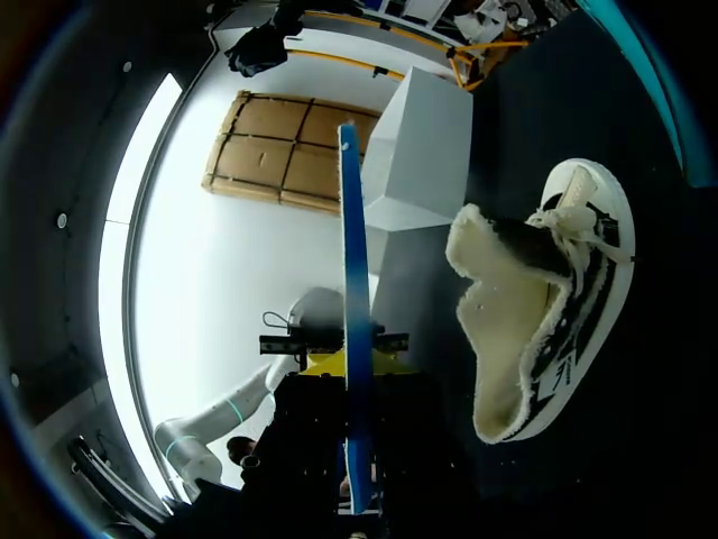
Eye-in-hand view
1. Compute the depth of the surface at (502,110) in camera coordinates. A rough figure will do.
271 millimetres
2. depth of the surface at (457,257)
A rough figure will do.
155 millimetres
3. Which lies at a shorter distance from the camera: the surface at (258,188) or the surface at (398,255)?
the surface at (398,255)
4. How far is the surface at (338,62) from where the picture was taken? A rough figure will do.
1460 millimetres
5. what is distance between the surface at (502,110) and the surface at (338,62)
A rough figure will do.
1943 millimetres
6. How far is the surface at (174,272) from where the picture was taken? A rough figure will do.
1379 millimetres
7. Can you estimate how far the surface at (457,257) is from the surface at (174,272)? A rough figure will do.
1897 millimetres
